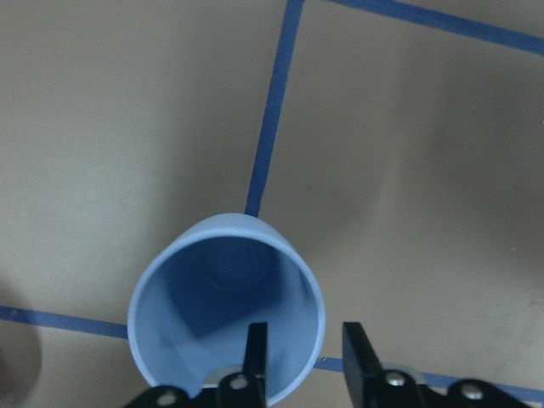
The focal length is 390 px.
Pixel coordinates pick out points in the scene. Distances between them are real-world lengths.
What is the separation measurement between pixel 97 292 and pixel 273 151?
0.148 m

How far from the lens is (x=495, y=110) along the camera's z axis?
25.6 cm

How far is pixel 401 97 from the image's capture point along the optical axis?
251mm

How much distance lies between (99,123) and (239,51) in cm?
9.7

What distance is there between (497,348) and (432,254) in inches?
3.46

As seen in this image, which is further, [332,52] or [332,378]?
[332,378]

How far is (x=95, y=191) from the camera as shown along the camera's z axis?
250 millimetres

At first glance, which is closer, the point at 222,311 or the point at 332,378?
the point at 222,311

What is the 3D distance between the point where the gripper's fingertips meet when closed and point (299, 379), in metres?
0.014

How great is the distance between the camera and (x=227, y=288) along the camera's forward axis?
0.853 ft

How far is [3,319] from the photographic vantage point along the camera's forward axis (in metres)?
0.257

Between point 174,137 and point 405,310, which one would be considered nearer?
point 174,137

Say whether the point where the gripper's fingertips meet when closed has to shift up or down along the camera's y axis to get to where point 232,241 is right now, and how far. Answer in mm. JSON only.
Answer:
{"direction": "up", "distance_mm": 34}

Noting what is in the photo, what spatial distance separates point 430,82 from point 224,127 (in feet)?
0.439

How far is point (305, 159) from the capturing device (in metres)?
0.254

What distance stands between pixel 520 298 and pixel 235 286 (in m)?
0.200

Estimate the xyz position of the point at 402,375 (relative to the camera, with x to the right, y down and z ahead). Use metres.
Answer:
(0.039, 0.052, 0.120)

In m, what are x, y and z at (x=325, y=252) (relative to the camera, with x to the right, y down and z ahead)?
(0.035, 0.031, 0.263)

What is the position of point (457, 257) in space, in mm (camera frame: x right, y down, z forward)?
(125, 35, 269)

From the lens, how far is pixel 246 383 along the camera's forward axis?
0.385 feet

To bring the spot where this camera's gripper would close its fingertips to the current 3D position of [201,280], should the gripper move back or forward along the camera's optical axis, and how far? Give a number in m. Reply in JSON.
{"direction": "forward", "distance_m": 0.092}

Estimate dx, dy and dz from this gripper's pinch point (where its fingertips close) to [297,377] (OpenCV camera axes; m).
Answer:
(-0.003, 0.013, 0.001)

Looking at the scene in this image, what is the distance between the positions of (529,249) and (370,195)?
0.390 feet

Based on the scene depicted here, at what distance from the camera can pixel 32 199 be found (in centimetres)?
24.8

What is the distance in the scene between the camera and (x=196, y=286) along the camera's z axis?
24.3 centimetres
